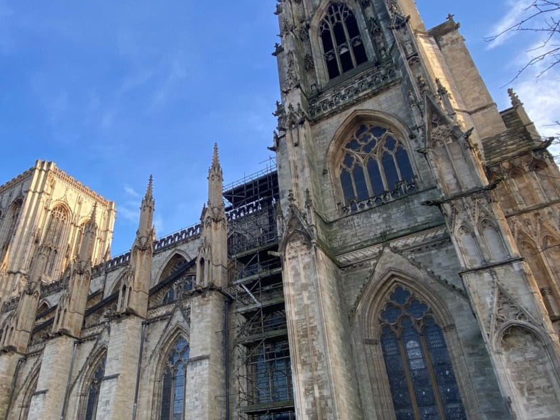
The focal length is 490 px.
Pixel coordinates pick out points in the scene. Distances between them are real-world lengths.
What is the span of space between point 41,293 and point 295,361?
22206mm

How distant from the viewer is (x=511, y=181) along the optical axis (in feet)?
59.6

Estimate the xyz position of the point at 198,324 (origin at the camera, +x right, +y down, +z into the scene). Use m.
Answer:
(-3.11, 4.30, 18.04)

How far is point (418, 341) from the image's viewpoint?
1519cm

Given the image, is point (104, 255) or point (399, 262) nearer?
point (399, 262)

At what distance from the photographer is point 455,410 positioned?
550 inches

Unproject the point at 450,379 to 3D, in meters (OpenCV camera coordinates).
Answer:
(4.55, 4.67, 14.38)

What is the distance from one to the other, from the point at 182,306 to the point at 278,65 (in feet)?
42.8

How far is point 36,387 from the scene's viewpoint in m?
22.4

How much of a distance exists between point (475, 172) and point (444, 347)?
5114mm

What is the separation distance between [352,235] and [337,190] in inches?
98.5

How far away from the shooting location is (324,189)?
1990 centimetres

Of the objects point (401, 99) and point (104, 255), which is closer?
point (401, 99)

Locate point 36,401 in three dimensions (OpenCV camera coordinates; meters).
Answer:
(-11.08, 8.72, 20.68)

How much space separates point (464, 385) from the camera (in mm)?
13980

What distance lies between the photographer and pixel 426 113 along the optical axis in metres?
17.2

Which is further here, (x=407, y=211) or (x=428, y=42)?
(x=428, y=42)

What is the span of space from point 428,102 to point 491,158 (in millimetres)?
3568

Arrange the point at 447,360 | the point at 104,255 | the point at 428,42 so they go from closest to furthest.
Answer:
the point at 447,360
the point at 428,42
the point at 104,255

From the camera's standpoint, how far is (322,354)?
563 inches

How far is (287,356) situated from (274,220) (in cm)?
789

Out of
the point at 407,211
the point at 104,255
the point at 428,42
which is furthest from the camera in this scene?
the point at 104,255

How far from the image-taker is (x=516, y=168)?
18216 millimetres
